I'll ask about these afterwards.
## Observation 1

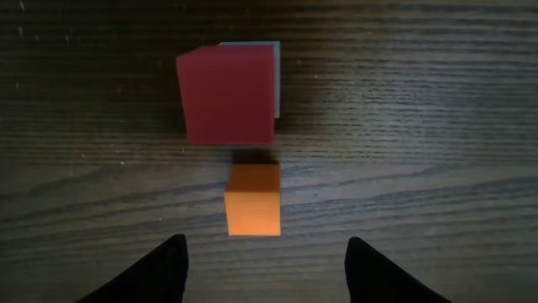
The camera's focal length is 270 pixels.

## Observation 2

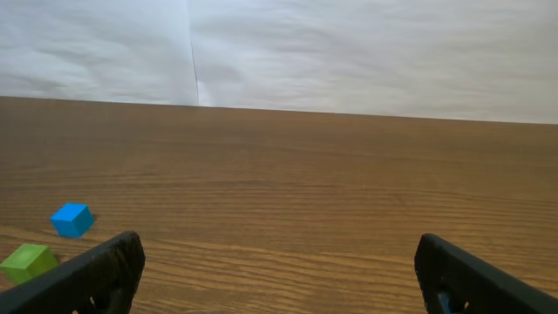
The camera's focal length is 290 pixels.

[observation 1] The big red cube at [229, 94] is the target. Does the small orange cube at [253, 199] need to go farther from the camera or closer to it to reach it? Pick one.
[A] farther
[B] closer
[B]
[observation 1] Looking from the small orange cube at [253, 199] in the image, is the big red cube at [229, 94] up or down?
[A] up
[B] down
[A]
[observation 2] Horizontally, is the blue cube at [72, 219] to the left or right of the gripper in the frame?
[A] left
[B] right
[A]
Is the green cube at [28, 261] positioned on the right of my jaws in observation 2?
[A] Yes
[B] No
[B]
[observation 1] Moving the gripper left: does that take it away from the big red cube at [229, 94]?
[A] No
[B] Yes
[A]
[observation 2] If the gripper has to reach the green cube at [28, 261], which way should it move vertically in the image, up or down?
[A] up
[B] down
[B]
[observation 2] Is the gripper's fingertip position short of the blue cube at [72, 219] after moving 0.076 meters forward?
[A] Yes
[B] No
[A]
